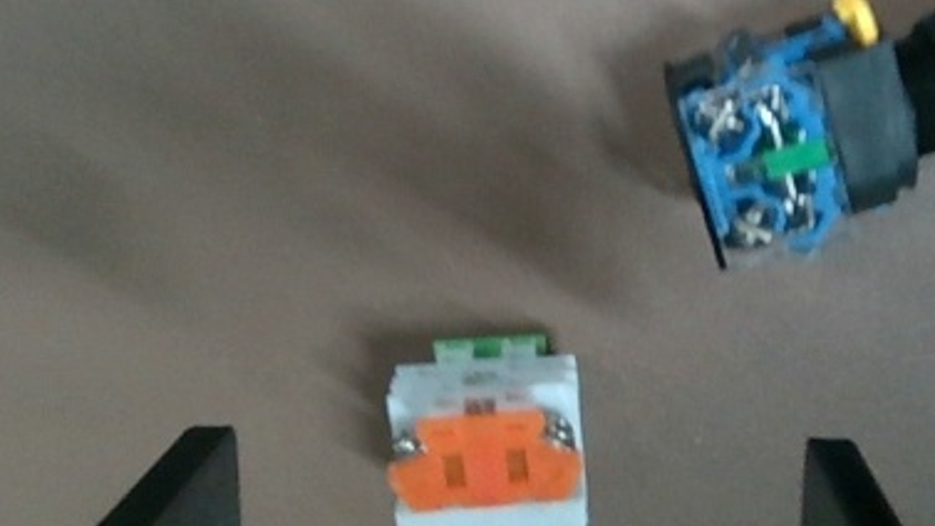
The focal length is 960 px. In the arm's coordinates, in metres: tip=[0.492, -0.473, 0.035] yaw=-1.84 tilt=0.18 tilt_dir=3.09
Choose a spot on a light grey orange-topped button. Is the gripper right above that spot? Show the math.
Light grey orange-topped button: pixel (489, 477)
Where the gripper would land: (524, 455)
Offset right in the picture: about -0.007 m
Offset up in the picture: about -0.004 m
Picture right, in the arm's axes = (cos(yaw), sin(yaw)) = (cos(-1.84), sin(-1.84)) = (-0.266, -0.964)
Picture up, in the arm's axes = (-sin(yaw), cos(yaw)) = (0.964, -0.266)
Move = offset right * picture right + offset up * picture up = -0.007 * (-0.266, -0.964) + (-0.004) * (0.964, -0.266) = (-0.002, 0.008) m
New position = tip + move = (0.492, -0.473) + (-0.002, 0.008) = (0.490, -0.465) m
Length of the move = sqrt((-0.002)^2 + 0.008^2) = 0.008 m
Lined up (within 0.02 m)? 0.008 < 0.02, so yes
